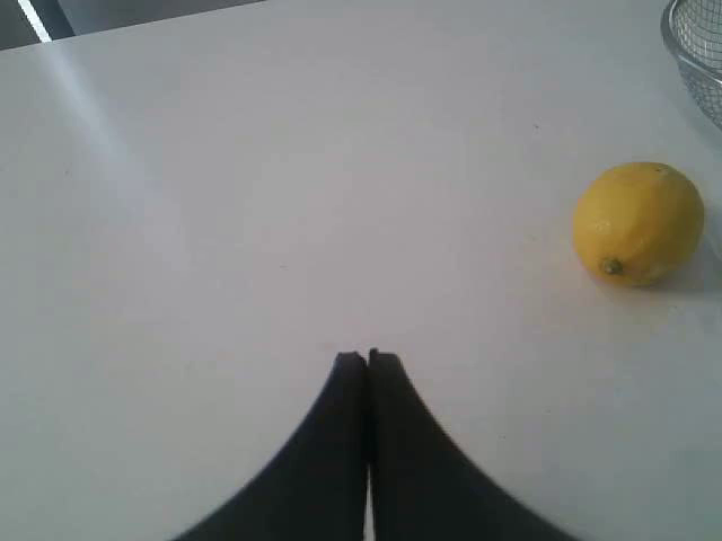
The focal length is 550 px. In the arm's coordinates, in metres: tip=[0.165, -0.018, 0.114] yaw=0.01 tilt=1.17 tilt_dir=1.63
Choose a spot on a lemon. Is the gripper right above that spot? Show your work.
Lemon: at (637, 222)
Spot straight below the gripper: below the picture
Offset right in the picture ≈ 0.112 m
Offset up in the picture ≈ 0.121 m
Picture right, in the arm's axes = (cos(yaw), sin(yaw)) = (cos(0.01), sin(0.01)) = (1.000, 0.010)
Picture up, in the arm's axes = (-sin(yaw), cos(yaw)) = (-0.010, 1.000)
Move = offset right × picture right + offset up × picture up = 0.112 × (1.000, 0.010) + 0.121 × (-0.010, 1.000) = (0.111, 0.122) m
New position = tip + move = (0.165, -0.018) + (0.111, 0.122) = (0.276, 0.104) m
Length of the move = √(0.111² + 0.122²) = 0.165 m
Lined up (within 0.02 m)? 0.165 ≥ 0.02, so no
